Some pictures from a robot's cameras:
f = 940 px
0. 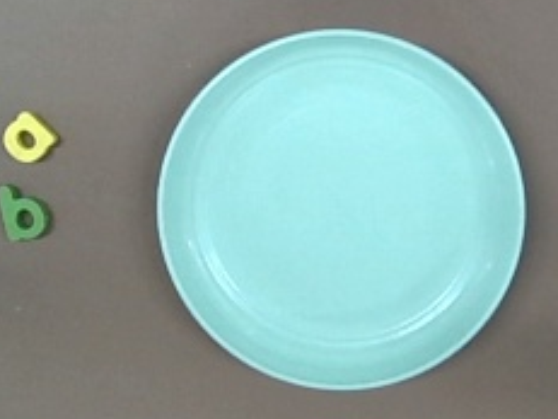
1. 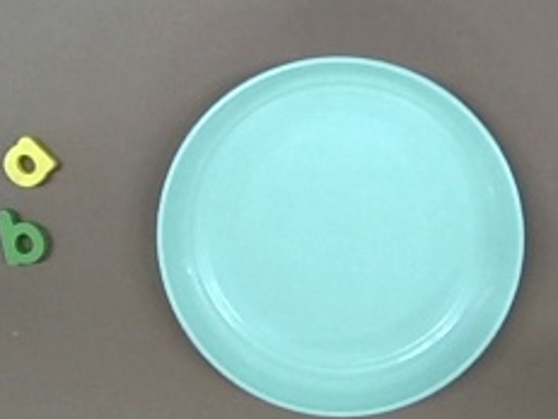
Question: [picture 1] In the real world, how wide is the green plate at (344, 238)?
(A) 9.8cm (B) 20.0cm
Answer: (B) 20.0cm

